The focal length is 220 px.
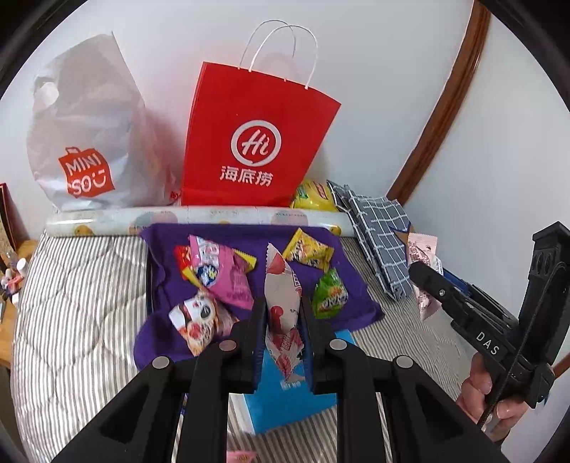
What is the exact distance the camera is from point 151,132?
283 mm

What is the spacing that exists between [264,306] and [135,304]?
0.227 meters

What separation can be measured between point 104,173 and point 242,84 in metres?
0.240

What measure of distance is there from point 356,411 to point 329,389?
22mm

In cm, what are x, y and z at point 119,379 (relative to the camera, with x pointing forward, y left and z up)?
(16.3, 18.3, -15.0)

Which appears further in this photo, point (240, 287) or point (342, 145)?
point (342, 145)

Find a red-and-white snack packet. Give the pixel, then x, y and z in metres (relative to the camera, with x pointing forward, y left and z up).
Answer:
(281, 285), at (0.123, 0.000, -0.022)

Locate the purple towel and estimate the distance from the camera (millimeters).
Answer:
(232, 235), 358 millimeters

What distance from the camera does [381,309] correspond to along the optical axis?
0.391m

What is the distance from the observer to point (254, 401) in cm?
16.4

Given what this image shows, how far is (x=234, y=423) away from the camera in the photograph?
7.13 inches

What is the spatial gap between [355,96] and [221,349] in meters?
0.579

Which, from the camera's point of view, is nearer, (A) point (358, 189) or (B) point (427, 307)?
(B) point (427, 307)

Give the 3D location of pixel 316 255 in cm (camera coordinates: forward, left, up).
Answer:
(36.2, -5.9, -1.3)

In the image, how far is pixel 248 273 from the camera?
1.104 ft

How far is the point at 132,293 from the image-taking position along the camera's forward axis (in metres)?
0.244

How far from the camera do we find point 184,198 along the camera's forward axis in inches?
14.53

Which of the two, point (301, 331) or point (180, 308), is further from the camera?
point (180, 308)

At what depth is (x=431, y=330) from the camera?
0.397 meters
